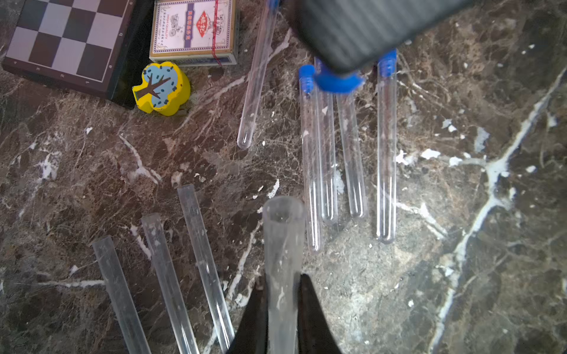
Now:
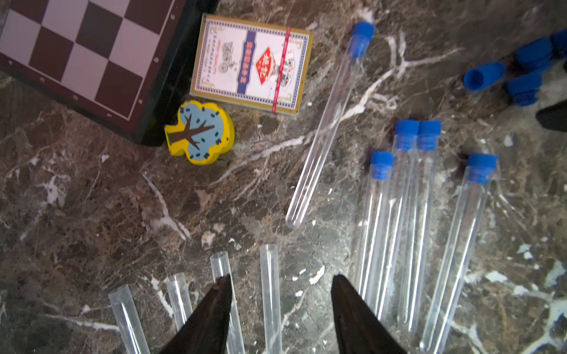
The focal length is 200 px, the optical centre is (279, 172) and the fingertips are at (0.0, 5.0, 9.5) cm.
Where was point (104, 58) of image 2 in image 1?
[83, 43]
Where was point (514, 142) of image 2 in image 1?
[412, 40]
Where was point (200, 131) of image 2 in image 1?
[160, 84]
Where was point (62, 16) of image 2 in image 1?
[53, 22]
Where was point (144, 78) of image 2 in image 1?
[113, 49]
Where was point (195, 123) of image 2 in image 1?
[155, 79]
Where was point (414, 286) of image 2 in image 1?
[359, 179]
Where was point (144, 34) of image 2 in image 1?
[111, 19]
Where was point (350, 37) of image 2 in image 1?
out of view
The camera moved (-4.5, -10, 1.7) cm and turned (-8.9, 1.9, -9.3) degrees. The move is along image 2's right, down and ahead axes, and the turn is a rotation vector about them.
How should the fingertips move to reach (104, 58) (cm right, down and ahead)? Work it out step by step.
Same point in image 1: (83, 43)
Lens distortion: small
Without the rotation = (83, 43) rotated by (8.9, -1.9, 9.3) degrees = (70, -51)
Parallax in y = -51 - 58 = -109 px
Pixels from centre = -51 - 172 = -223 px
Depth = (focal length * move down - pixels from centre * move ahead) / parallax = (200 * (-10) - (-223) * 1.7) / (-109) = (-2000 - (-379.1)) / (-109) = -1620.9 / (-109) = 14.9 cm
Right of the camera ≈ -13.1 cm
Down from the camera ≈ -8.0 cm
From the fingertips = (right, down, depth) - fingertips = (-13.1, -8.0, 14.9) - (0.0, 5.0, 9.5) = (-13.1, -13.0, 5.4) cm
Is that point where the fingertips would close? no
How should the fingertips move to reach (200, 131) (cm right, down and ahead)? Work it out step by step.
Same point in image 1: (160, 84)
Lens distortion: small
Without the rotation = (160, 84) rotated by (8.9, -1.9, 9.3) degrees = (159, 20)
Parallax in y = 20 - 131 = -111 px
Pixels from centre = 20 - 172 = -152 px
Depth = (focal length * move down - pixels from centre * move ahead) / parallax = (200 * (-10) - (-152) * 1.7) / (-111) = (-2000 - (-258.4)) / (-111) = -1741.6 / (-111) = 15.7 cm
Right of the camera ≈ -6.1 cm
Down from the camera ≈ -3.0 cm
From the fingertips = (right, down, depth) - fingertips = (-6.1, -3.0, 15.7) - (0.0, 5.0, 9.5) = (-6.1, -8.0, 6.2) cm
Is that point where the fingertips would close? no
